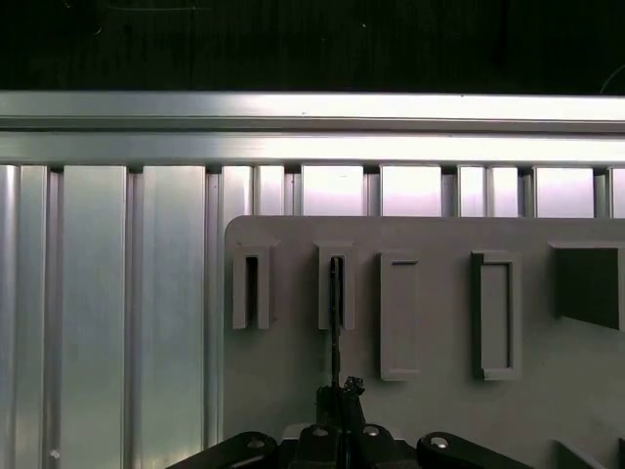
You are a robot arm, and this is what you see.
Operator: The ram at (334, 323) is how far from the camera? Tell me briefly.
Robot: Its depth is about 16.4 centimeters.
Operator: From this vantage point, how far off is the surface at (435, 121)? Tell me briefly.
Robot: I'd say 19.6 centimeters.
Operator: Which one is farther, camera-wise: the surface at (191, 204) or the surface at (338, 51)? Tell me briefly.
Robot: The surface at (338, 51) lies farther out.
